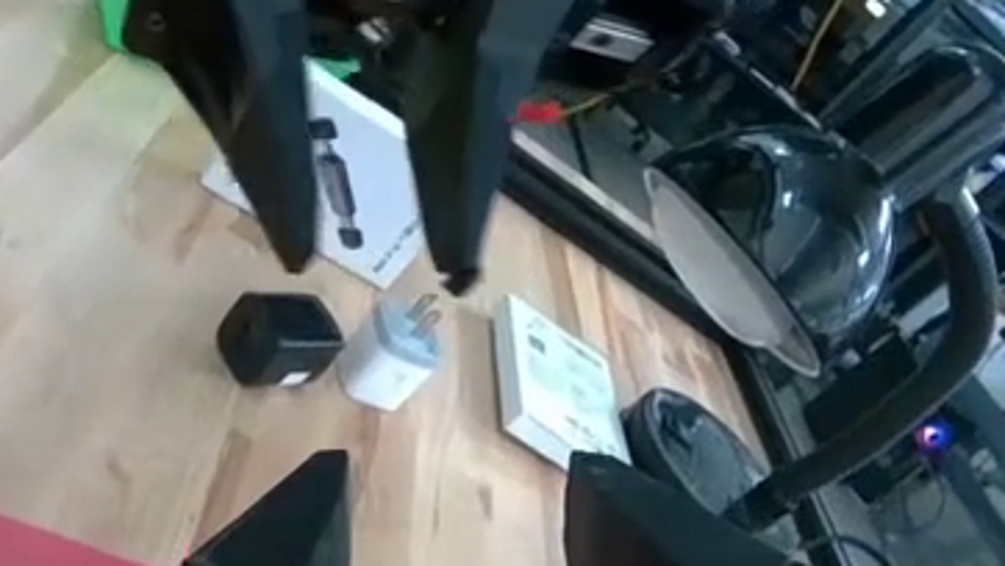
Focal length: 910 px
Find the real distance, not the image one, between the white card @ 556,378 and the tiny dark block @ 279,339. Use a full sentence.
The actual distance between the white card @ 556,378 and the tiny dark block @ 279,339 is close to 8.0 inches.
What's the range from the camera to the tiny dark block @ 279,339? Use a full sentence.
The camera is separated from the tiny dark block @ 279,339 by 14.3 inches.
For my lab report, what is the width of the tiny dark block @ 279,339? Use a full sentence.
The width of the tiny dark block @ 279,339 is 2.0 inches.
